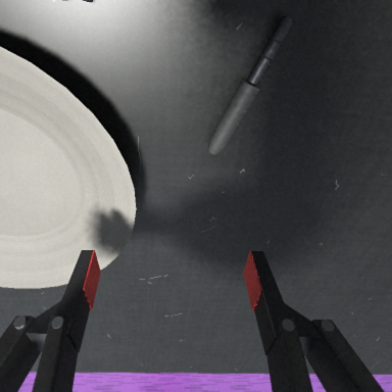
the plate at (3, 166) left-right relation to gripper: left
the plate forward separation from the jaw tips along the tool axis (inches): 2.0
